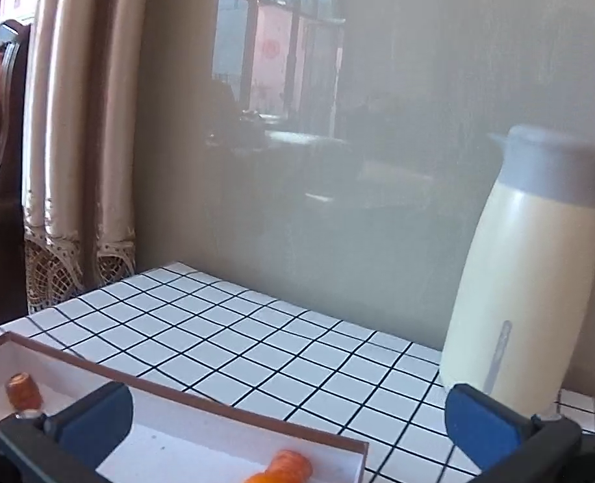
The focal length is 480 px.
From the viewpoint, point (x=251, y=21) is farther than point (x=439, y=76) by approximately 109mm.
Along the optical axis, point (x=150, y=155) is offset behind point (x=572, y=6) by 336mm.
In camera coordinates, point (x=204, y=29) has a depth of 674mm.
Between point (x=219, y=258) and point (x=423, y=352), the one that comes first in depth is point (x=423, y=352).
